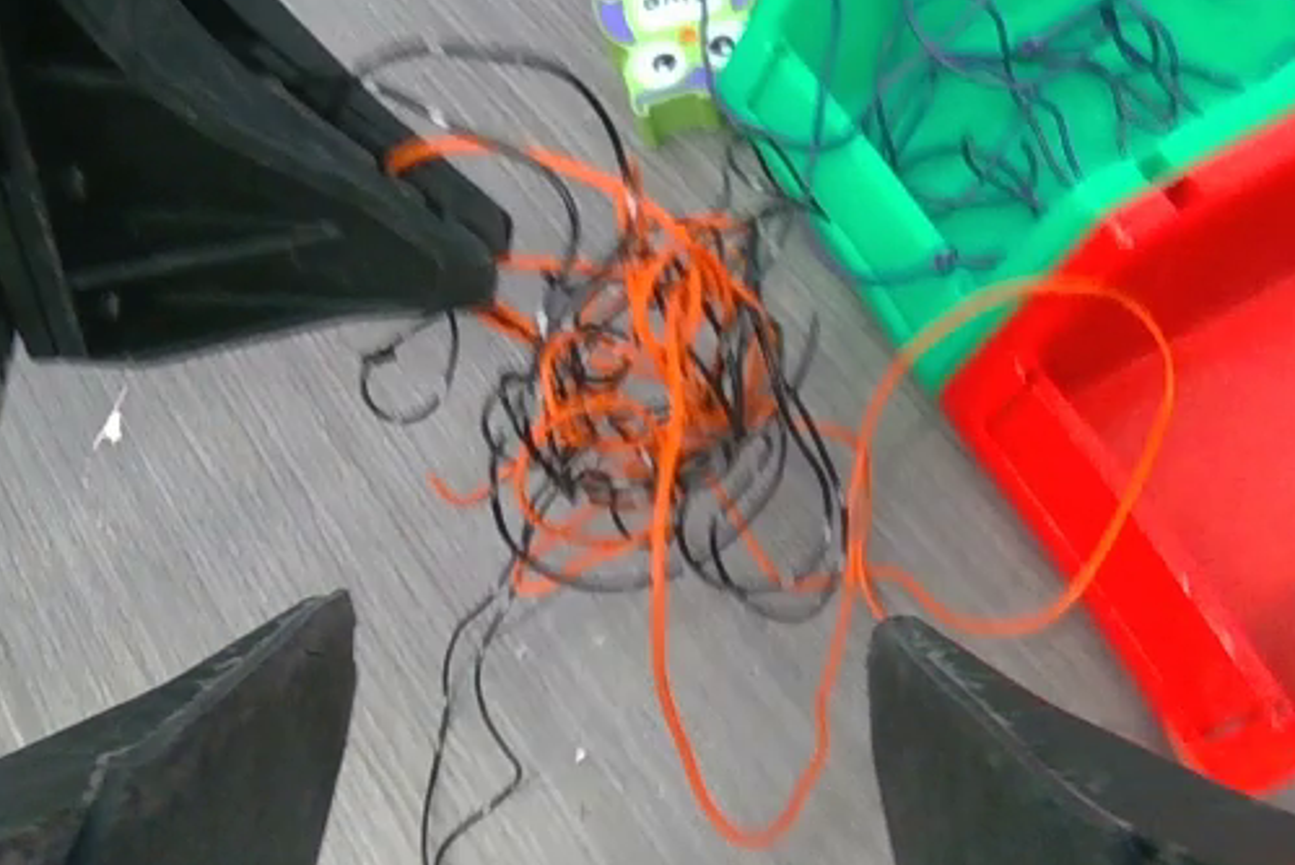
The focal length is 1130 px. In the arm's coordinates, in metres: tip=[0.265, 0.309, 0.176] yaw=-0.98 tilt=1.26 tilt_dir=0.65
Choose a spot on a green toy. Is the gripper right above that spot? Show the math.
Green toy: pixel (650, 16)
Where the gripper would land: (734, 786)
Gap right in the picture ≈ -0.016 m
Gap up in the picture ≈ 0.242 m
Picture right, in the arm's axes = (cos(yaw), sin(yaw)) = (cos(-0.98), sin(-0.98)) = (0.557, -0.830)
Picture up, in the arm's axes = (-sin(yaw), cos(yaw)) = (0.830, 0.557)
Move = gap right × picture right + gap up × picture up = -0.016 × (0.557, -0.830) + 0.242 × (0.830, 0.557) = (0.192, 0.148) m
Target = tip + move = (0.265, 0.309) + (0.192, 0.148) = (0.457, 0.457) m
Length of the move = √(0.192² + 0.148²) = 0.242 m
Lined up (within 0.02 m)? 0.242 ≥ 0.02, so no
